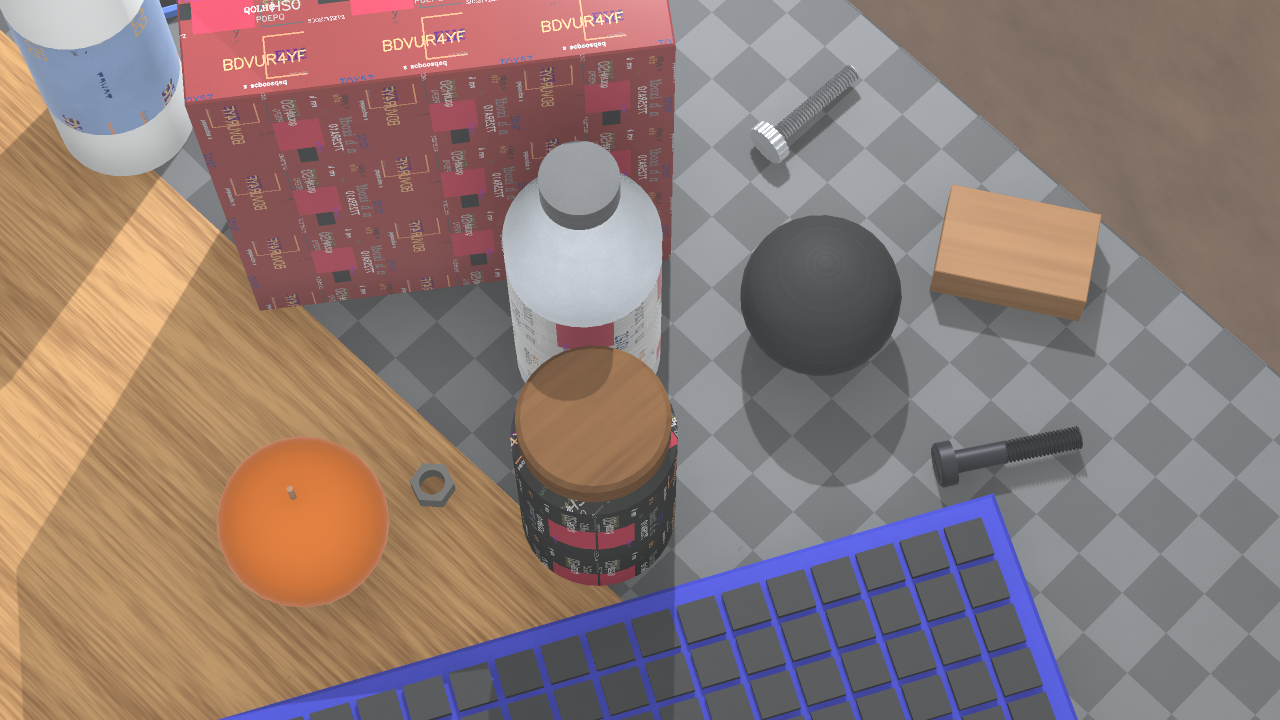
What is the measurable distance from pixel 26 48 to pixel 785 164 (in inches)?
12.84

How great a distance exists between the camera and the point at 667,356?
1.08 metres

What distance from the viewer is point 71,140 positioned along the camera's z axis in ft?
3.57

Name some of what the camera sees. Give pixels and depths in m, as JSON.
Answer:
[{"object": "ball", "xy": [820, 295], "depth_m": 1.019}, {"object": "bottle", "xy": [583, 260], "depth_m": 0.942}]

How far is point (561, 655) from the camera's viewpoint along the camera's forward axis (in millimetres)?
1013

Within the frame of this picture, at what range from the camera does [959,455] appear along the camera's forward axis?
41.20 inches

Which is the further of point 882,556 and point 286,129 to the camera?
point 882,556

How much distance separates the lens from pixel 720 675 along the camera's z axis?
39.76 inches

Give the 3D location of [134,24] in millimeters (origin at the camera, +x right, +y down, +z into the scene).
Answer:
(-201, -134, 1011)

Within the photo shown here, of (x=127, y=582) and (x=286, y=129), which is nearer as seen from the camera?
(x=286, y=129)

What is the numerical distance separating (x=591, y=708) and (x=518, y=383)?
149 mm

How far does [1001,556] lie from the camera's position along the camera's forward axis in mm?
1031

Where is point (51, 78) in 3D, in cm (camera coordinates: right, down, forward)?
(-23.9, -11.4, 103.0)

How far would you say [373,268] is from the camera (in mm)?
1060

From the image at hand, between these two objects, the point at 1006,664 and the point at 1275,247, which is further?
the point at 1275,247

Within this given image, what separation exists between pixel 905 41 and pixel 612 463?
733mm

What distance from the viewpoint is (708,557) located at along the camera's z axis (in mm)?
1046

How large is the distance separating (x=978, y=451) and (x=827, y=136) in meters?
0.16
